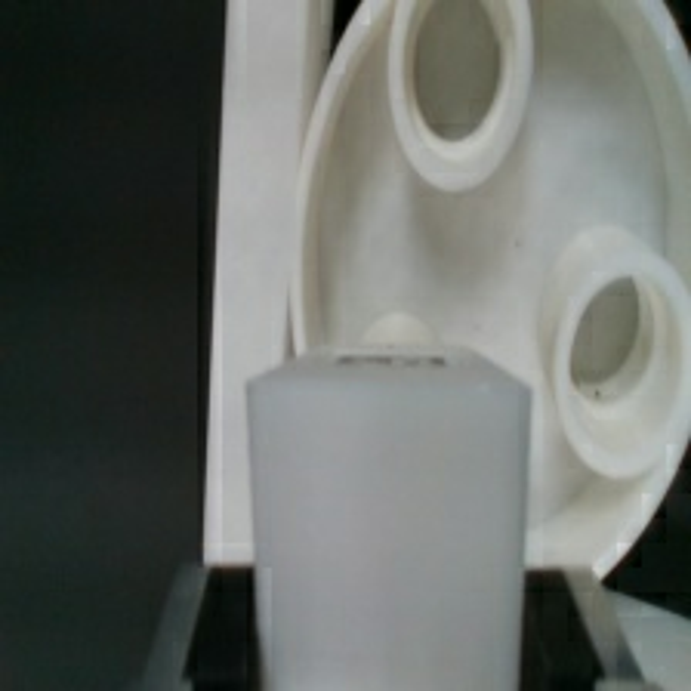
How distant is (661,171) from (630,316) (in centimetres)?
2.3

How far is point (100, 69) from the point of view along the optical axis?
15.9 centimetres

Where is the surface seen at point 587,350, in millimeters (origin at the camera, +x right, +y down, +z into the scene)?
(65, 2, 135)

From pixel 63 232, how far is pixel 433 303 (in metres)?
0.128

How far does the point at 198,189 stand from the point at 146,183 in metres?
0.018

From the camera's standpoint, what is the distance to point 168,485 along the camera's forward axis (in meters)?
0.179

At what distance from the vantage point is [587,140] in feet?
0.419

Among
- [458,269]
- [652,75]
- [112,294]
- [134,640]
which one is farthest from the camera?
[134,640]

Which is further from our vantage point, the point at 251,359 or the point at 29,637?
the point at 29,637

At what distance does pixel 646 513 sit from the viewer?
119mm

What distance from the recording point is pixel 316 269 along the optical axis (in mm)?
137

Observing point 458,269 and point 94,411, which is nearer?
point 458,269

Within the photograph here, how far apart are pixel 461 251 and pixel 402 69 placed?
0.038 metres

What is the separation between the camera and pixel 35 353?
0.588ft

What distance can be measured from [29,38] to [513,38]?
6.02 inches

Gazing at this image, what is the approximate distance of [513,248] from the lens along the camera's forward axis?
136 mm

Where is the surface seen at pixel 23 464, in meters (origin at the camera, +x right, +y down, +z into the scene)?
(-0.126, 0.027, 0.188)

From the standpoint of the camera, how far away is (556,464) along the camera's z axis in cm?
14.1

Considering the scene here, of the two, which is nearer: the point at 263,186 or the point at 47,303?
the point at 263,186

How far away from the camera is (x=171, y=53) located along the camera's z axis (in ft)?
0.506

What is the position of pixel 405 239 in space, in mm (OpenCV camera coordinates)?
(16, -16, 140)

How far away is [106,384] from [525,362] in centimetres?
14.3

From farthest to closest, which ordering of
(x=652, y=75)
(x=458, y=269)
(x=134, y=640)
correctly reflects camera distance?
(x=134, y=640)
(x=458, y=269)
(x=652, y=75)
